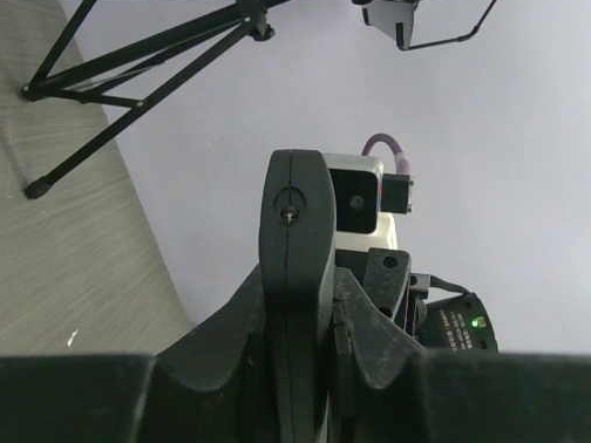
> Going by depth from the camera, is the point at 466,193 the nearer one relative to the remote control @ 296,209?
no
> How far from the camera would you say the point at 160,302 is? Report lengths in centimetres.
79.1 cm
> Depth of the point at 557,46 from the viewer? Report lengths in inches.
29.4 in
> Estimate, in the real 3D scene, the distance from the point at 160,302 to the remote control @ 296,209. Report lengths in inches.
29.1 in
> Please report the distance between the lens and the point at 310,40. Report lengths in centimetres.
77.5 cm
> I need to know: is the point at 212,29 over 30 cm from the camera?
yes
